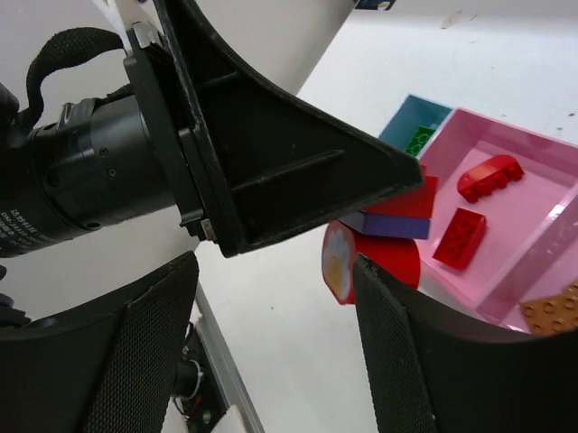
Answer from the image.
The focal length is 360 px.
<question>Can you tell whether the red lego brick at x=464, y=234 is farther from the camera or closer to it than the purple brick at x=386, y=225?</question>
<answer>farther</answer>
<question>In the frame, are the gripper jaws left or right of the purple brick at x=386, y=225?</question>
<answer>left</answer>
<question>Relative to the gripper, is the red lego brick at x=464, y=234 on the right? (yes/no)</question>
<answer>yes</answer>
